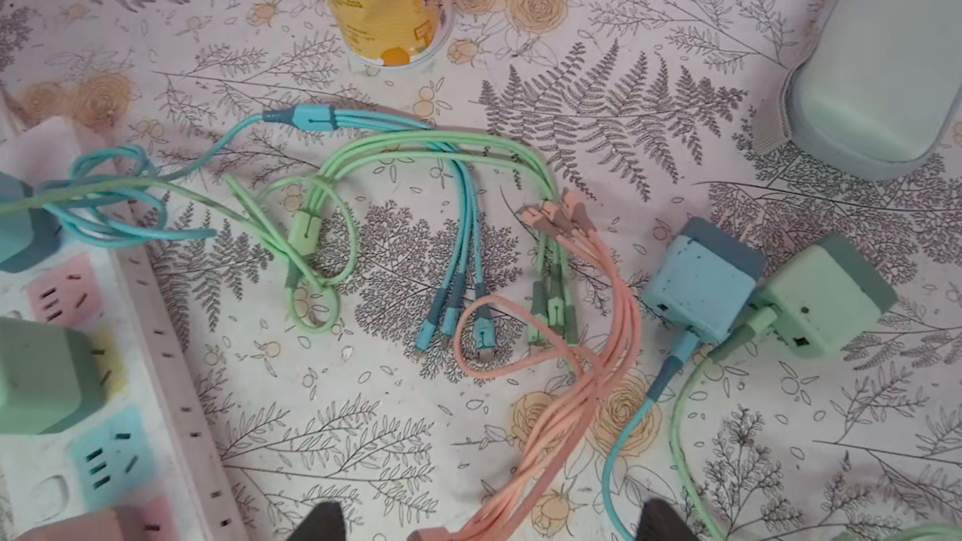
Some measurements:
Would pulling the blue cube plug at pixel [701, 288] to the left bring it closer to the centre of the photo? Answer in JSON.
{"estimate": "yes"}

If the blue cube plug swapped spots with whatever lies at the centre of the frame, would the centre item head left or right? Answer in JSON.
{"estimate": "right"}

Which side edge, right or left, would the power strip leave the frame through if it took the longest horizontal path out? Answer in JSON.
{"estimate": "right"}

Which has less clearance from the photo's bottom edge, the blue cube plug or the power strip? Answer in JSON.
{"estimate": "the power strip"}

